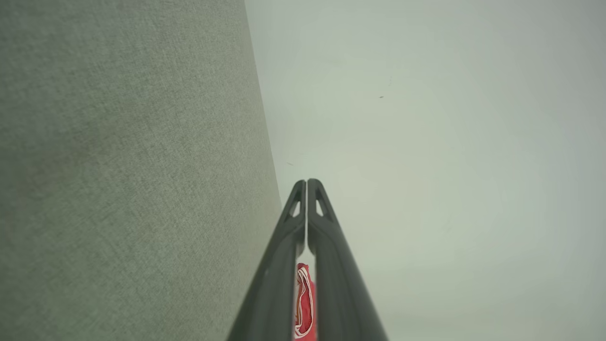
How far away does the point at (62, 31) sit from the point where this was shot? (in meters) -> About 0.112 m.
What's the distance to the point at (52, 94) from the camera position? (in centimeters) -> I'd say 10.9 cm.
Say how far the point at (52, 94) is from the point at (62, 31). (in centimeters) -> Roughly 3.5 cm in a straight line.
